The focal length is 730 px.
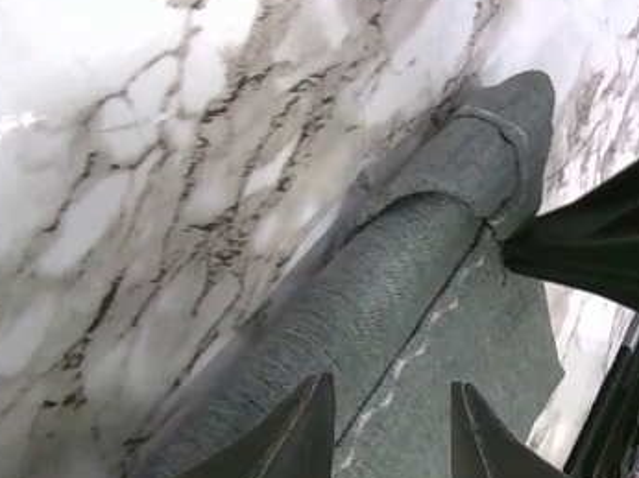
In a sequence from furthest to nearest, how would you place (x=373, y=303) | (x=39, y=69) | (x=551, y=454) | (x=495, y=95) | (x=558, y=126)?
(x=551, y=454) > (x=558, y=126) > (x=495, y=95) > (x=373, y=303) > (x=39, y=69)

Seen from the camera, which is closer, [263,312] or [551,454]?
[263,312]

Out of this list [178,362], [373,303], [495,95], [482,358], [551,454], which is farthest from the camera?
[551,454]

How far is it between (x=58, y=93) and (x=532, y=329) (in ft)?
0.702

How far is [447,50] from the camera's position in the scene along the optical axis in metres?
0.231

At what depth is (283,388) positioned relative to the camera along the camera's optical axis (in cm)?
17.0

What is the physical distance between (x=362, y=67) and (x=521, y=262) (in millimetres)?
99

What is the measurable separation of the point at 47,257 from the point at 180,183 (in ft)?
0.104

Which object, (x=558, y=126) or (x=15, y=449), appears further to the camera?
(x=558, y=126)

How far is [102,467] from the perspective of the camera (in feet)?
0.488

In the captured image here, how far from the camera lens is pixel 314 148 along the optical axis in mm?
186

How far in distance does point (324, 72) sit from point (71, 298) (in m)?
0.084

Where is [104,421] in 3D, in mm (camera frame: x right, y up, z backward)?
(-42, -37, -148)

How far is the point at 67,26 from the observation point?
13.1 cm

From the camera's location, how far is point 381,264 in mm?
193

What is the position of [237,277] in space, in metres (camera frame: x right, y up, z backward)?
(-0.018, -0.009, -0.171)

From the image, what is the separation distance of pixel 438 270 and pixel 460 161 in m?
0.033

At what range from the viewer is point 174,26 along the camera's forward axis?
148 millimetres

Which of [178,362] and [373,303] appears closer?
[178,362]

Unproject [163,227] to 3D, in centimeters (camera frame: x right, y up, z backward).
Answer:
(-3.1, 0.2, -15.3)

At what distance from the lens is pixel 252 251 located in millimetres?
174

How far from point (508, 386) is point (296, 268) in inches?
5.27

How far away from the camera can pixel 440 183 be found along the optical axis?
204 millimetres
